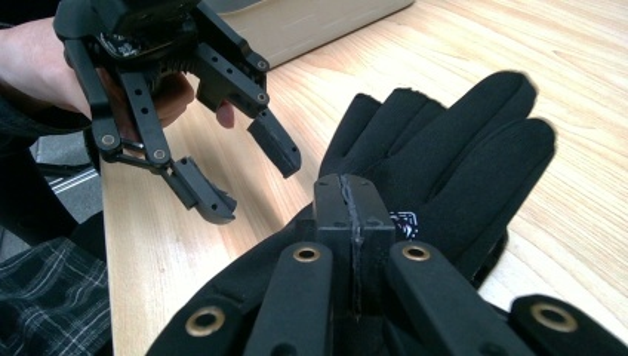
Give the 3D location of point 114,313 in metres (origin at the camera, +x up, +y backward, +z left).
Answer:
(-0.089, -0.209, 0.130)

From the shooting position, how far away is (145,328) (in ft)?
0.656

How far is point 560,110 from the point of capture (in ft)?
0.829

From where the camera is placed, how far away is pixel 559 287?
0.175m

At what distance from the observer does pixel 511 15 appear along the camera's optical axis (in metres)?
0.347

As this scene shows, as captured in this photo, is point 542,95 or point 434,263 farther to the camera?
point 542,95

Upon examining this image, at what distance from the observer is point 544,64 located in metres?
0.290

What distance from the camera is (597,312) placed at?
165 mm

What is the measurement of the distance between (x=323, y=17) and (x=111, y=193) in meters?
0.272

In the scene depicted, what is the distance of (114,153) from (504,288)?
21.6cm

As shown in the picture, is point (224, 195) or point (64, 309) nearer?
point (224, 195)

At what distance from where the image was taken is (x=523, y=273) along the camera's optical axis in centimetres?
18.2

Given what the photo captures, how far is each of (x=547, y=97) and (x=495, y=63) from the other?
61mm

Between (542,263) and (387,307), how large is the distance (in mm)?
161

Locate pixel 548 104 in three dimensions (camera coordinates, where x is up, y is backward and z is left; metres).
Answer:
(0.059, -0.259, -0.190)

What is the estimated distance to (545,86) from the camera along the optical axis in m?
0.272

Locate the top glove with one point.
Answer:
[451,159]

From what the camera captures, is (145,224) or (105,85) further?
(145,224)
